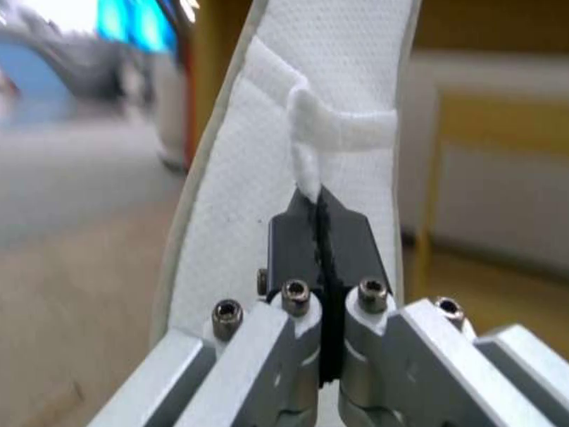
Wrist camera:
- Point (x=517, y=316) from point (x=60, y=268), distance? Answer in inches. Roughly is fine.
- It's about 50 inches.
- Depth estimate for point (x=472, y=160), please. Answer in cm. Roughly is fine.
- Depth: 125 centimeters.
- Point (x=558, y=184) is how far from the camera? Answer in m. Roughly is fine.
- I'd say 1.15 meters.
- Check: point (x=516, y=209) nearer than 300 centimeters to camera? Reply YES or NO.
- YES
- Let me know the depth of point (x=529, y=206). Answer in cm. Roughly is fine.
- Estimated at 120 centimeters.
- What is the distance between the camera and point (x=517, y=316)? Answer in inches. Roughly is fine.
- It's roughly 31 inches from the lens.
